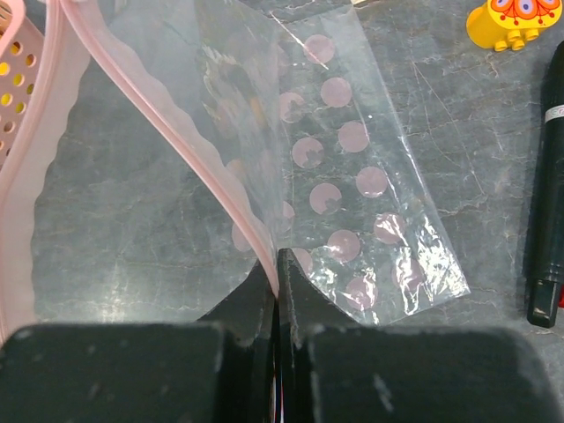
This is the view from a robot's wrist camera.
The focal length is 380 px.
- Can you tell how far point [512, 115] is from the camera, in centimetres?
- Around 32.9 centimetres.
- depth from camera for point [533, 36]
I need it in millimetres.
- Somewhere near 312 millimetres.
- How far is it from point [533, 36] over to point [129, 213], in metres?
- Roughly 0.357 metres in a straight line.
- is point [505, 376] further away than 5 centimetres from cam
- No
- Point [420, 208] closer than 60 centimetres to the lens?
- Yes
